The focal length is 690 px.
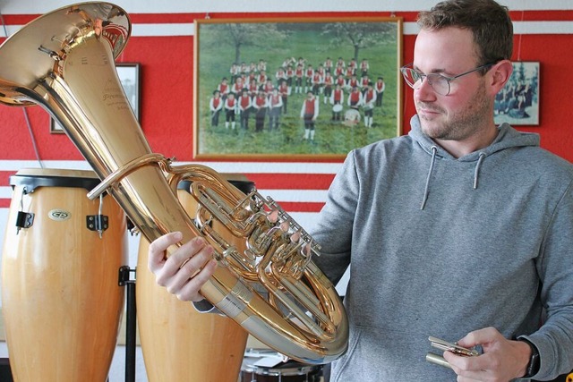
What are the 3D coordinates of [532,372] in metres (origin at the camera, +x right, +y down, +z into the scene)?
(0.39, 0.29, 1.10)

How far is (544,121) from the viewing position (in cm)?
327

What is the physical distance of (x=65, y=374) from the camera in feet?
7.23

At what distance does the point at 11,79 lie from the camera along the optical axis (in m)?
1.08

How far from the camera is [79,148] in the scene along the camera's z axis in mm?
1069

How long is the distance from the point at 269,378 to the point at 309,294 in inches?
46.2

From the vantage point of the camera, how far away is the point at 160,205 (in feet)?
3.35

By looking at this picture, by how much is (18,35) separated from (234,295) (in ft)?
1.70

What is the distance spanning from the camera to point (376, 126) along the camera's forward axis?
11.0 feet

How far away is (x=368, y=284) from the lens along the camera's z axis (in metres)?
1.22

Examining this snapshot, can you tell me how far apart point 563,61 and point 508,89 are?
0.29m

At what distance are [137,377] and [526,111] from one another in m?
2.20

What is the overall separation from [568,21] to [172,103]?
1943 mm

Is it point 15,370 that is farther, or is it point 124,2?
point 124,2

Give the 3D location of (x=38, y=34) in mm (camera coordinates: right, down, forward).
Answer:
(-390, -246, 1083)

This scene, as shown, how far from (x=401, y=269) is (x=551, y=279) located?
0.82 feet

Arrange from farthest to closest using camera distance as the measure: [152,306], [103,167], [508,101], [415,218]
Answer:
[508,101] > [152,306] > [415,218] > [103,167]

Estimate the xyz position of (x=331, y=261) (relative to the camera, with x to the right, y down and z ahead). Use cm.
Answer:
(8, 13, 129)

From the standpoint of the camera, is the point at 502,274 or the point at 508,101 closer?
the point at 502,274

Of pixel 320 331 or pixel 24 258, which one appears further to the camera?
pixel 24 258

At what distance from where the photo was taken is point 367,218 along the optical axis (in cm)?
124

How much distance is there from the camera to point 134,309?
2.28 m

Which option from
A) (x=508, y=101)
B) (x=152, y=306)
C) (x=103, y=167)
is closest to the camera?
(x=103, y=167)
